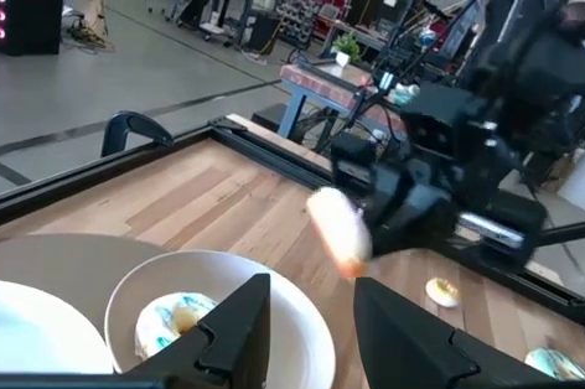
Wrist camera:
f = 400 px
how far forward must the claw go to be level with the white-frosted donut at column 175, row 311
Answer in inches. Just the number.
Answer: 7.5
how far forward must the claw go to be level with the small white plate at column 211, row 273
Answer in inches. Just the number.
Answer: 11.0
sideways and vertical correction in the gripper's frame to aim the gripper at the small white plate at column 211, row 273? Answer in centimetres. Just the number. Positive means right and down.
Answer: [-8.7, 13.1]
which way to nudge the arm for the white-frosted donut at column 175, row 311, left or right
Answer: left
